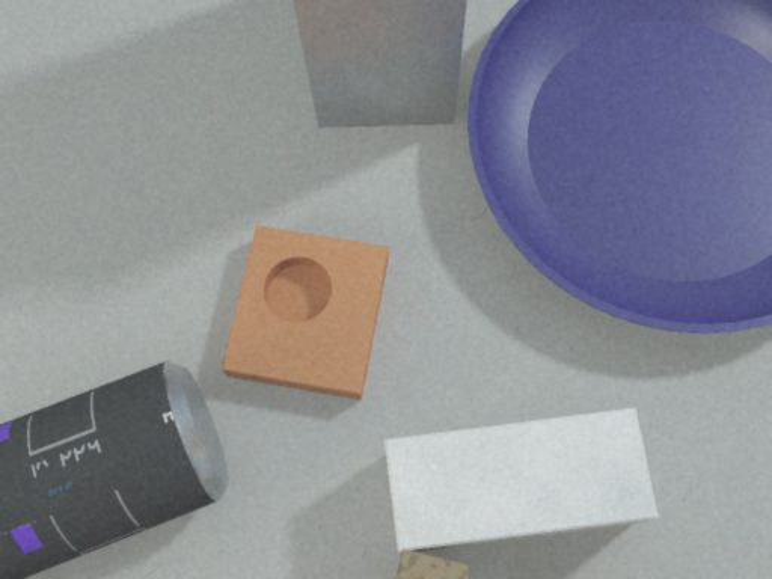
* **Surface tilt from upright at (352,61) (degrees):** 0
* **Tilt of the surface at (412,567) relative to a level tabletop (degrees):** 0
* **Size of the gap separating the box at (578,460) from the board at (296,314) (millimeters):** 23
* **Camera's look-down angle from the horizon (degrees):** 72
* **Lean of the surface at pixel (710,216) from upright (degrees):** 90
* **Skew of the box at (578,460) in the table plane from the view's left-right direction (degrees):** 7
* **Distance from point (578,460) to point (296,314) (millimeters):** 124
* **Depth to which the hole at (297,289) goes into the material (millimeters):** 10
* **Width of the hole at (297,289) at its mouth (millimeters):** 27
